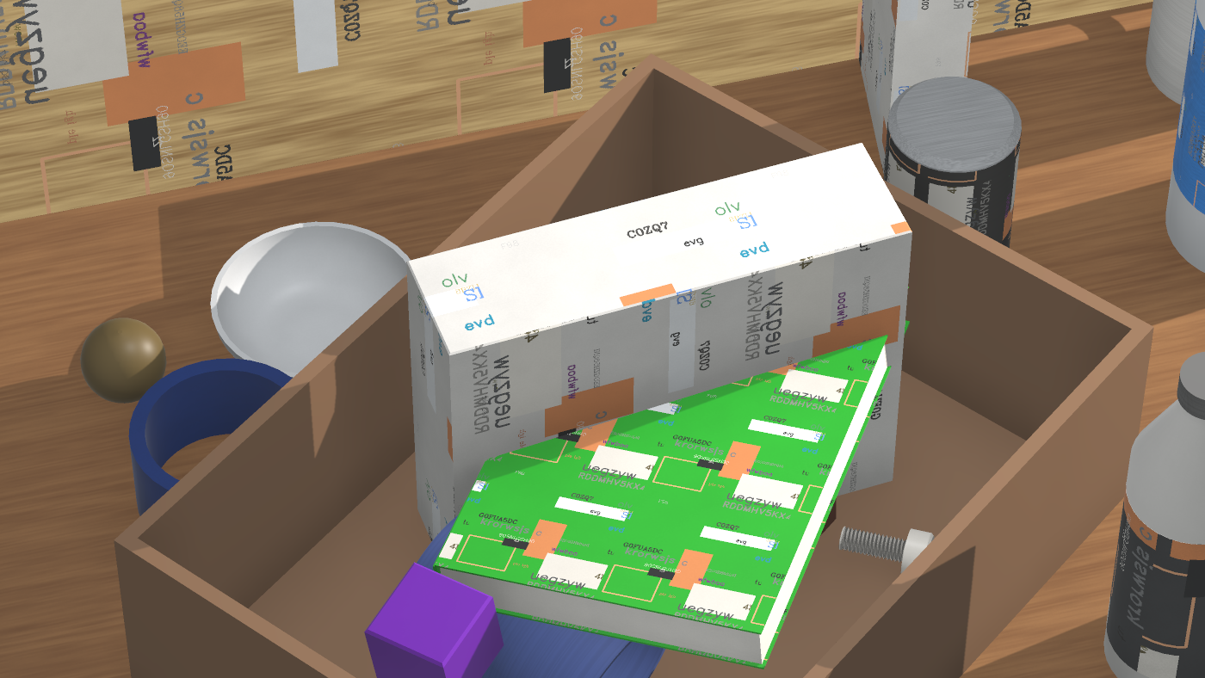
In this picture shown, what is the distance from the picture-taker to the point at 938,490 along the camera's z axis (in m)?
2.167

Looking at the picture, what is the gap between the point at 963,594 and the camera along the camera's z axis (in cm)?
204.0

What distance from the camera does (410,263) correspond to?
2.022 meters

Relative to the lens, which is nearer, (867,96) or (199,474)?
(199,474)

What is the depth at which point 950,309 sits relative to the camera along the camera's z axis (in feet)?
7.094

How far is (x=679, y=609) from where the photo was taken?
6.466ft

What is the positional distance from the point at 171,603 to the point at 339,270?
307 millimetres

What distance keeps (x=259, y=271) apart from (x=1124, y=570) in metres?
0.485

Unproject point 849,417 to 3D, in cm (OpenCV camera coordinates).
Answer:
(11.5, 3.7, 204.8)

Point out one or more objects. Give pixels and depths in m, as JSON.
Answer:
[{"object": "bowl", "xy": [300, 290], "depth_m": 2.251}, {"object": "cube", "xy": [434, 629], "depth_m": 1.971}]

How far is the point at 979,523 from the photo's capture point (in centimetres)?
201.2

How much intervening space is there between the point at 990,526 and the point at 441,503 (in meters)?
0.265

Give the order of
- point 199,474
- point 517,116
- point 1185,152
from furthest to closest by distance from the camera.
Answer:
point 517,116
point 1185,152
point 199,474

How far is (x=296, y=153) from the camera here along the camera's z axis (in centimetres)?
265.6

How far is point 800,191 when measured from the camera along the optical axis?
2.053 metres

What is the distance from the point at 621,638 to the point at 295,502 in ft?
0.655

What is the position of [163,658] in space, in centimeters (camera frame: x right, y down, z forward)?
(-20.3, 14.8, 203.4)

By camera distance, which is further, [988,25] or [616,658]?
[988,25]
